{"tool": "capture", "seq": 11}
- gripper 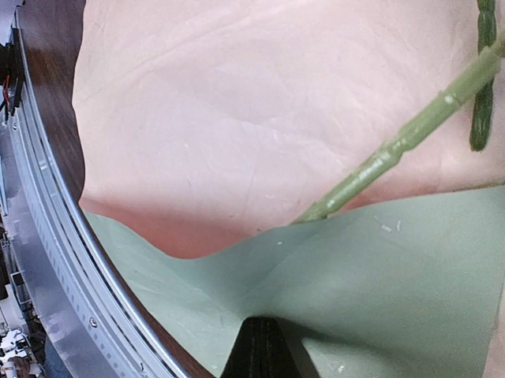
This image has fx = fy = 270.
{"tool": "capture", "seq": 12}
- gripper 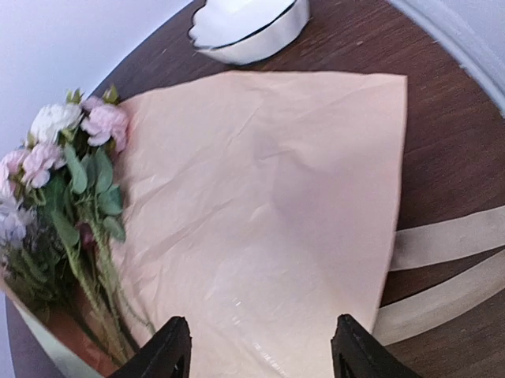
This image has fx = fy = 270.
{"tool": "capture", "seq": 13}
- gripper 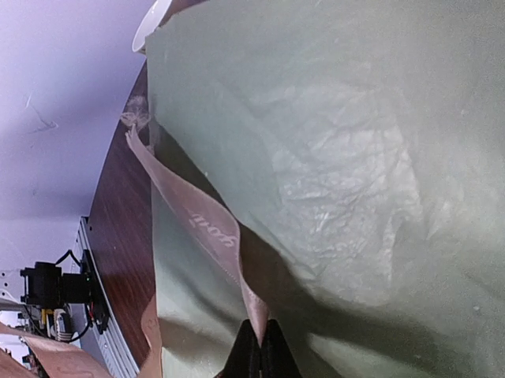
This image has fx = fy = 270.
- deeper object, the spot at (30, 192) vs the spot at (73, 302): the spot at (30, 192)
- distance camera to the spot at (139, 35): 0.372 m
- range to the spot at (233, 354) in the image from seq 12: 0.172 m
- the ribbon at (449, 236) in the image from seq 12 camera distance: 0.135 m
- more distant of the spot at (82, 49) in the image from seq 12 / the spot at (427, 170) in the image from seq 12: the spot at (82, 49) in the image from seq 12
